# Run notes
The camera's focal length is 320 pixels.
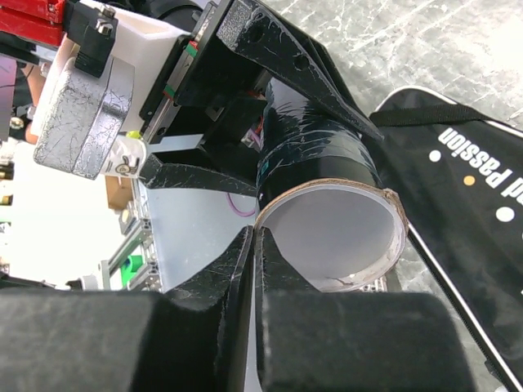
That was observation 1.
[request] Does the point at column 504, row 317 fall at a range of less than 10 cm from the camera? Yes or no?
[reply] no
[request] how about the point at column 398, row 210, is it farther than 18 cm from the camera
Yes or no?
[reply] no
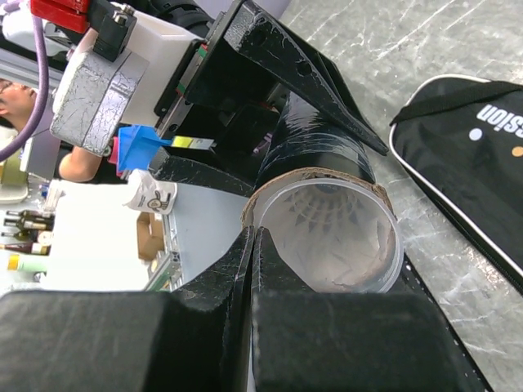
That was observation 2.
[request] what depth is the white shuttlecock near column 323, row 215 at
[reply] Approximately 16.1 cm.
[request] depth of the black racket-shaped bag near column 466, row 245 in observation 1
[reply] I'd say 27.6 cm.
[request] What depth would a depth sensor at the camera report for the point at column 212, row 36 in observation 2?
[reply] 15.9 cm or so.
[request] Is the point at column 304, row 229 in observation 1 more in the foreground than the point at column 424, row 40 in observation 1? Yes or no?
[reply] yes
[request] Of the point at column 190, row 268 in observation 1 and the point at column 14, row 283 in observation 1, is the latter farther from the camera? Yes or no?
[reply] yes
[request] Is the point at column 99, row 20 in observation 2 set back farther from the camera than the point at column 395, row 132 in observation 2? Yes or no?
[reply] no
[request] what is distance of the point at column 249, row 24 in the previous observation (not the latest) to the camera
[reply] Around 13.6 cm.
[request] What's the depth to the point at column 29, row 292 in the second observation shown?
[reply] It's roughly 3.4 cm from the lens.
